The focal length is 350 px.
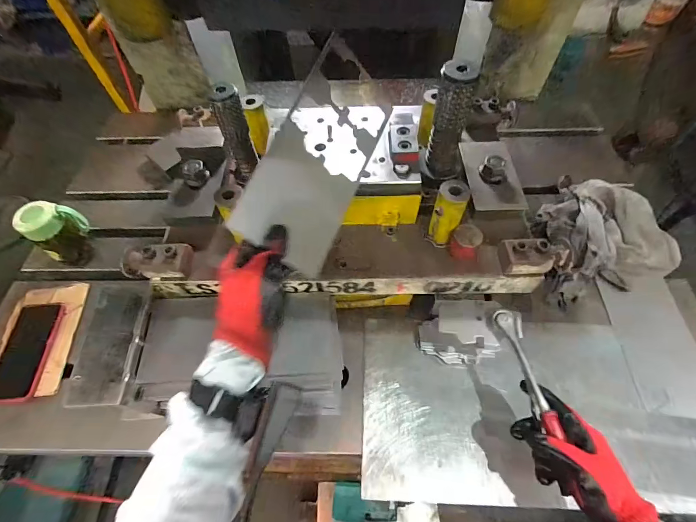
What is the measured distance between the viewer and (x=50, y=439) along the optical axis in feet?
1.927

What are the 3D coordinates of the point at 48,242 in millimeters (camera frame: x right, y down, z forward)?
(-541, -34, 629)

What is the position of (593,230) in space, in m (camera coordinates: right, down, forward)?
(0.440, -0.054, 0.625)

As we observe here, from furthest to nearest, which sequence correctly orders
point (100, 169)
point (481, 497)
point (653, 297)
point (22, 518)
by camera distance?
point (22, 518)
point (100, 169)
point (653, 297)
point (481, 497)

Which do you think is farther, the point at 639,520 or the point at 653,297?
the point at 653,297

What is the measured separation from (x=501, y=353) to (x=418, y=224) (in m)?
0.243

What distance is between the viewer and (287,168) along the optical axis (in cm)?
37.1

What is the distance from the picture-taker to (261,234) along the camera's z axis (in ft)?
1.163

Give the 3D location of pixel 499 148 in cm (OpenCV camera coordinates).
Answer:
(25.6, -19.0, 58.9)

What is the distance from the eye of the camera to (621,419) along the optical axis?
524 millimetres

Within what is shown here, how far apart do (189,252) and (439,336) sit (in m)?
0.410

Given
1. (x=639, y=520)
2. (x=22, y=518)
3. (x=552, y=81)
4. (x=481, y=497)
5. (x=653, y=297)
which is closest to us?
(x=639, y=520)

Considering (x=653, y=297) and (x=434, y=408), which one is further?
(x=653, y=297)

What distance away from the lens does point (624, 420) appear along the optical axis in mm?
523

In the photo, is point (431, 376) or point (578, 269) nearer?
point (431, 376)

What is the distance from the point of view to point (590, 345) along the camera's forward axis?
1.912ft

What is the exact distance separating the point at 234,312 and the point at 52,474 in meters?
1.376

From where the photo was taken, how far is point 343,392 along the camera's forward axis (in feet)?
1.780

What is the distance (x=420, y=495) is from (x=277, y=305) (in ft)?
1.163

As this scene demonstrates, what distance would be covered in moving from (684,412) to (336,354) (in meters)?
0.528

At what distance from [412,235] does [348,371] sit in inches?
9.40

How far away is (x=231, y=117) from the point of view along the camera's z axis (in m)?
0.463

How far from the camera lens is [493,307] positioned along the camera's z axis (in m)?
0.484
